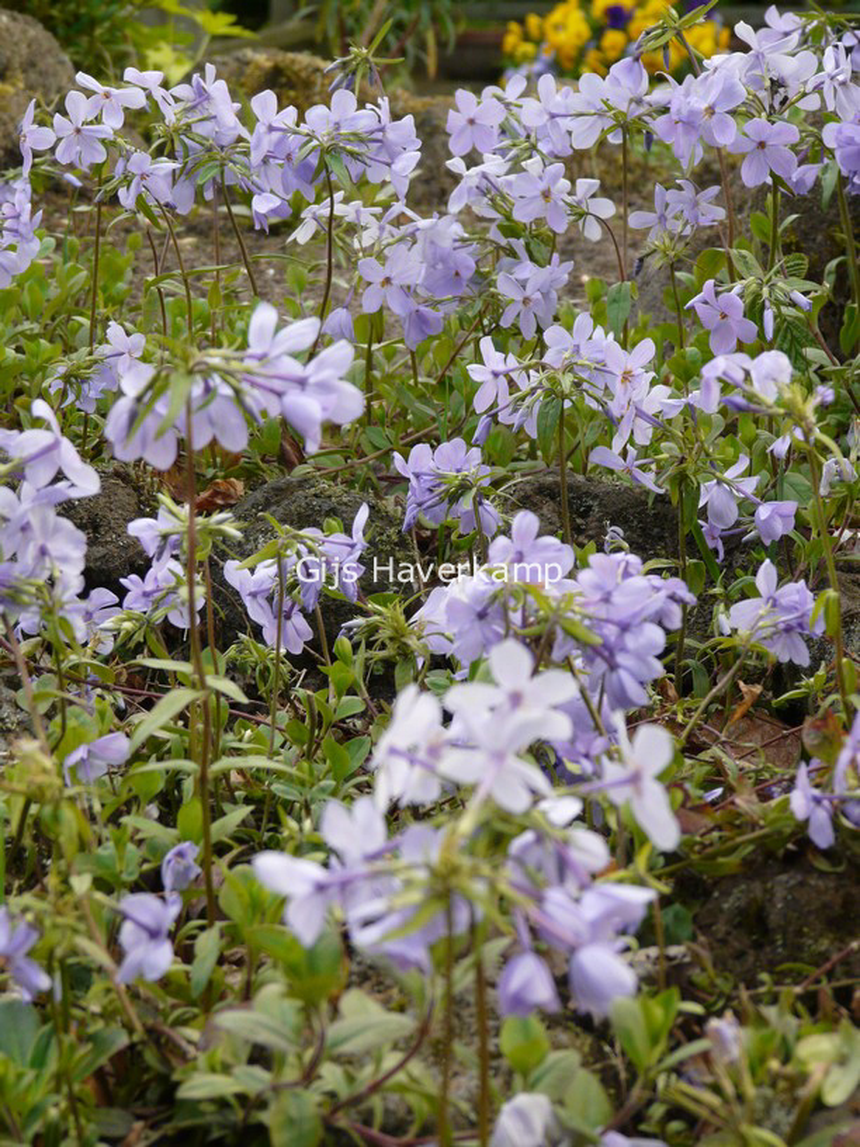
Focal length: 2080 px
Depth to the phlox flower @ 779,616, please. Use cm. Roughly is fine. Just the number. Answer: 90
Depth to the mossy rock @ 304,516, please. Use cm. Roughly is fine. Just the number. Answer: 114
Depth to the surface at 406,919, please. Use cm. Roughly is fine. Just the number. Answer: 65
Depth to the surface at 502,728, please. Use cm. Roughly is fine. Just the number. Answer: 65
